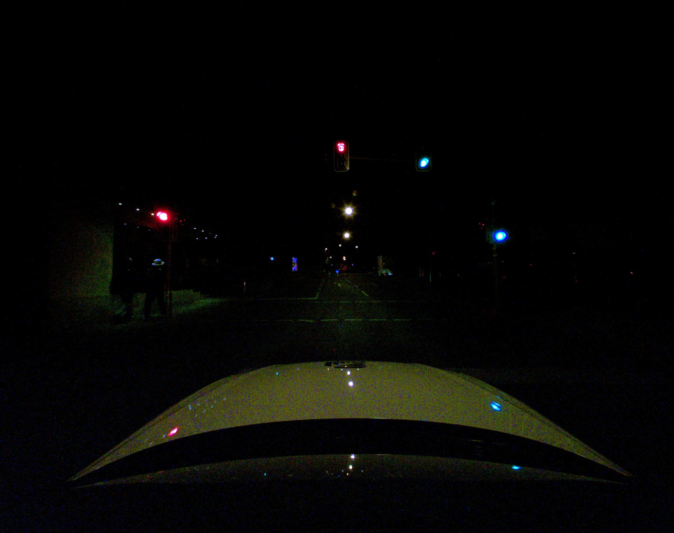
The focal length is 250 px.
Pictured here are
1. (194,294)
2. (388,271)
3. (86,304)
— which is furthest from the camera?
(388,271)

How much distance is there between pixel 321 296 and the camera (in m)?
13.2

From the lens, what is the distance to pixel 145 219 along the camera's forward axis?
27.9 feet

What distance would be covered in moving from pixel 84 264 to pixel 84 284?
1.66ft

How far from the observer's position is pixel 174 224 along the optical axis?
7.68 meters

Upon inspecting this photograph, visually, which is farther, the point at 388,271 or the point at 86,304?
the point at 388,271

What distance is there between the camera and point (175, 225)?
769 cm

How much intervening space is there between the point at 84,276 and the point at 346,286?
16.0m

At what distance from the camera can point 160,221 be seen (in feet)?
28.6

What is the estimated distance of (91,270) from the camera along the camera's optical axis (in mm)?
6747

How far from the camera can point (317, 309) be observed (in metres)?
9.23

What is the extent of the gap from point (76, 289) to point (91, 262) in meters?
0.77

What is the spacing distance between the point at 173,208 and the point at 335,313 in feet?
23.0

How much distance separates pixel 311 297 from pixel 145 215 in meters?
7.73

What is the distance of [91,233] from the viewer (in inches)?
266

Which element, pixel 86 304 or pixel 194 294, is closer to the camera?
pixel 86 304

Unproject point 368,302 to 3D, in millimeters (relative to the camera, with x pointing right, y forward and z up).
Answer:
(1166, 11177, -1618)

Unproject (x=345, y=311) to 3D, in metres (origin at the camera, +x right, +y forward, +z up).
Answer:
(0.12, 8.74, -1.60)

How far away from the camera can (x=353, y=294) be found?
14.7 metres

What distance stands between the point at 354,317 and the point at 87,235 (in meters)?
7.58

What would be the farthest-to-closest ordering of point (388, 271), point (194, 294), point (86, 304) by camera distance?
point (388, 271) > point (194, 294) > point (86, 304)

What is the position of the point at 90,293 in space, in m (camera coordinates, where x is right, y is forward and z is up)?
(-6.67, 6.71, -0.74)
